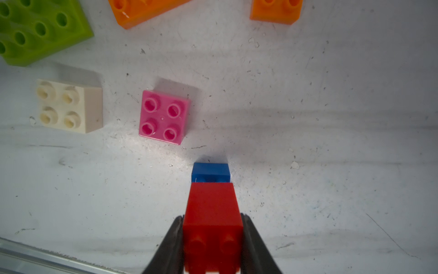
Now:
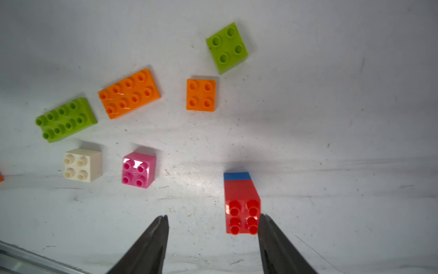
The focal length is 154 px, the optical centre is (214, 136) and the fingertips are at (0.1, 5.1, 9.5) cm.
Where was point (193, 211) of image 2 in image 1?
[237, 182]
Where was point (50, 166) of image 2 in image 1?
[16, 111]
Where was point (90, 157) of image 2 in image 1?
[84, 90]
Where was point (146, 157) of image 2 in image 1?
[178, 97]
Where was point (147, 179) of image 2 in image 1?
[181, 130]
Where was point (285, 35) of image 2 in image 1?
out of view
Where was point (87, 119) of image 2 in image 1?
[76, 21]
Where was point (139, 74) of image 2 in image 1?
out of view
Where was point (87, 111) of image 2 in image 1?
[75, 8]
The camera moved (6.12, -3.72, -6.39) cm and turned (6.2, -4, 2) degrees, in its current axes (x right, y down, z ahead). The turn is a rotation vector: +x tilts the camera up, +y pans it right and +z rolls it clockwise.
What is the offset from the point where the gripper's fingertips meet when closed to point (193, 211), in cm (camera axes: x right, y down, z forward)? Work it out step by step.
Match in image 1: (237, 182)
Lens distortion: small
With the camera's turn undone = (237, 182) rotated by (-6.2, 4, -2) degrees = (251, 201)
Disparity in x = 251 − 193 = 58 px
Pixels from centre = 251 − 214 = 37 px
Depth = (focal length × move right − pixels from centre × move ahead) / disparity = (154 × 6.12 − 37 × (-6.39)) / 58 = (942.48 − (-236.43)) / 58 = 1178.91 / 58 = 20.3 cm
Right of the camera ≈ -2.8 cm
Down from the camera ≈ 9.2 cm
Offset = (right, down, depth) − fingertips = (-2.8, 9.2, 20.3) − (0.1, 5.1, 9.5) = (-2.9, 4.1, 10.8) cm
Is that point where the fingertips would close? no
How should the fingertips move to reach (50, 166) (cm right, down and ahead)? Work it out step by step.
Match in image 1: (16, 111)
Lens distortion: small, but non-square pixels can throw off triangulation
Depth by eye ≈ 20.0 cm
Right of the camera ≈ -21.4 cm
Down from the camera ≈ 3.6 cm
Offset = (right, down, depth) − fingertips = (-21.4, 3.6, 20.0) − (0.1, 5.1, 9.5) = (-21.5, -1.5, 10.5) cm
Is that point where the fingertips would close? no
